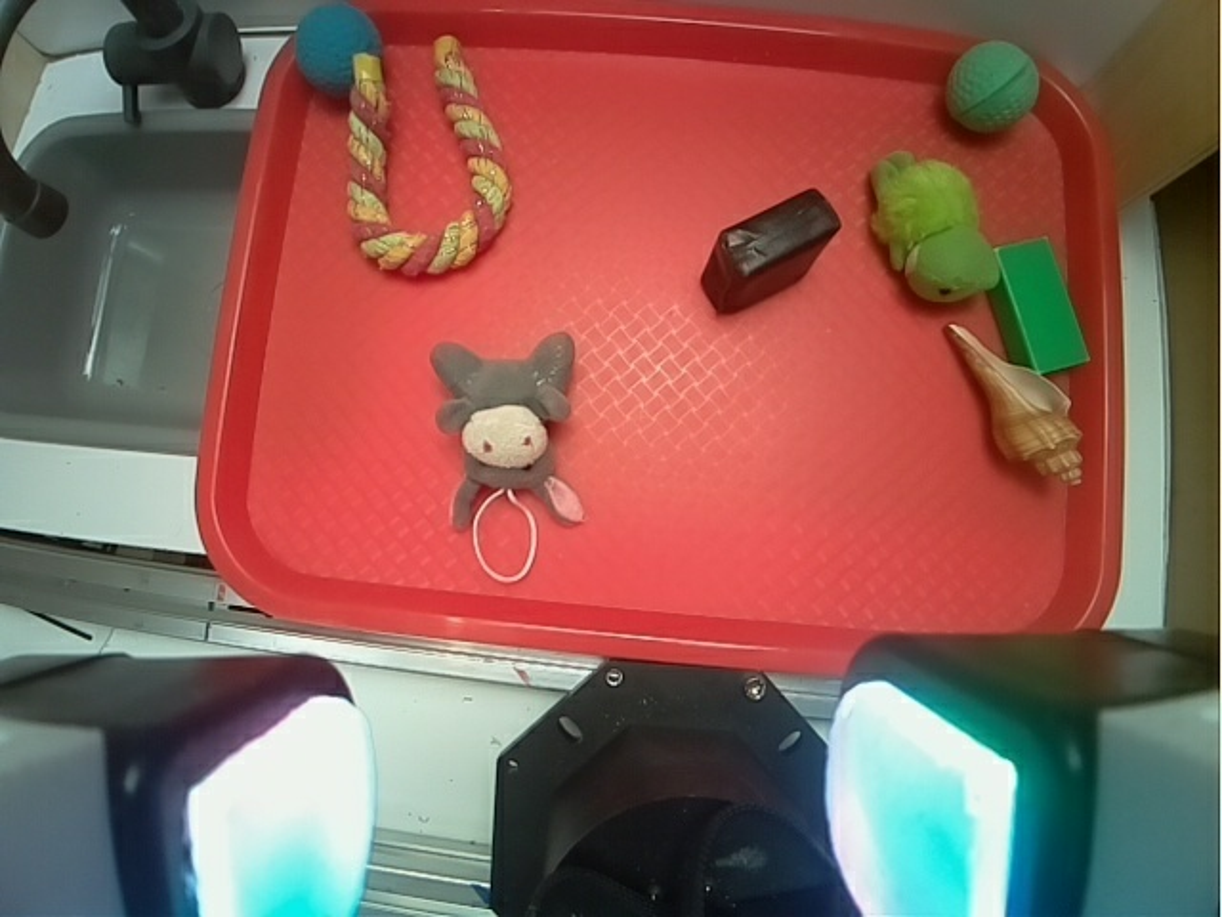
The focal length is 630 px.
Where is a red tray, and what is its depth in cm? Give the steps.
Location: (631, 610)
Opposite edges: (228, 288), (1119, 376)
Apparent size = sqrt((1119 - 228)^2 + (376 - 288)^2) = 895 px
Actual size ≈ 41.5 cm
Distance = focal length * actual size / apparent size = 630 * 41.5 / 895 = 29.2 cm
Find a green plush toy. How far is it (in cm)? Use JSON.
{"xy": [930, 224], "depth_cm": 26.3}
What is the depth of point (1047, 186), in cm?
29.7
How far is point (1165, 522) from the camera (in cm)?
28.4
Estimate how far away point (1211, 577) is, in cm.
26.0
